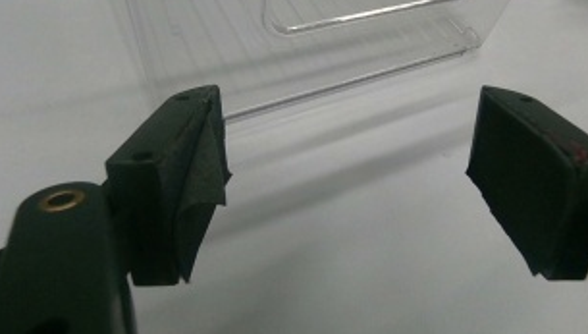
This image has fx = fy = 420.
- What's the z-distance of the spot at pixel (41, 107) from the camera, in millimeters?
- 153 mm
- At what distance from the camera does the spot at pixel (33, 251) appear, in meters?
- 0.065 m
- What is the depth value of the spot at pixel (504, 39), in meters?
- 0.204 m
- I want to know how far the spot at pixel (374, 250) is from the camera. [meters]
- 0.139 m
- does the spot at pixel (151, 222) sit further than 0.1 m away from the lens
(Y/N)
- N
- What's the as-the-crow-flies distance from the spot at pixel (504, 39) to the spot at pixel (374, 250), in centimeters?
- 14.0 cm
